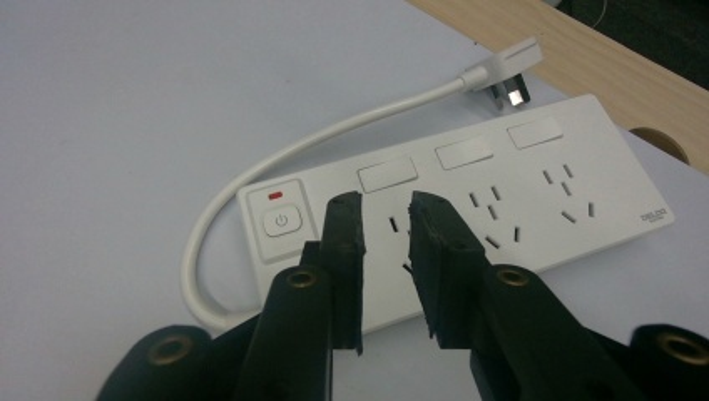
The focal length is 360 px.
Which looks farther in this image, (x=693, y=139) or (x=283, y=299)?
(x=693, y=139)

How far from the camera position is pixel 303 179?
186 mm

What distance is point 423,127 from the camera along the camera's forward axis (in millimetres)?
228

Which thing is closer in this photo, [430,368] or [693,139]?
[430,368]

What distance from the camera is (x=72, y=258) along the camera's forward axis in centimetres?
19.3

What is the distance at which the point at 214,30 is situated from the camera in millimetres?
253

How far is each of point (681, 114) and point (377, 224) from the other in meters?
0.255

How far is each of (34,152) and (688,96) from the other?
44.7cm

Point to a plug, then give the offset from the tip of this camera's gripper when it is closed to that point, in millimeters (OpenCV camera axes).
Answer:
[509, 71], offset (80, -80, 95)

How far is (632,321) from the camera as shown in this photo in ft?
0.622

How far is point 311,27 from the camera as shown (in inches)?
10.10

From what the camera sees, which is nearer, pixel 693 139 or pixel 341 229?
pixel 341 229

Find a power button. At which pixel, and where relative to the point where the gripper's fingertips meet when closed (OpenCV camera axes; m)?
(281, 223), offset (-0.044, 0.005, 0.063)

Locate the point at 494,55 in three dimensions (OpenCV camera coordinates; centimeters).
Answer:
(8.0, -8.3, 20.7)

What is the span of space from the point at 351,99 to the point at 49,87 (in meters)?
0.195

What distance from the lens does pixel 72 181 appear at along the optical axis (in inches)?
8.23

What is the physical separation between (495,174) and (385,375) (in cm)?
11.6

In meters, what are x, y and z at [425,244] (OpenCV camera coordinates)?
(0.017, 0.011, 0.088)

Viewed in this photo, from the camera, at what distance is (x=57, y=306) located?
7.24 inches
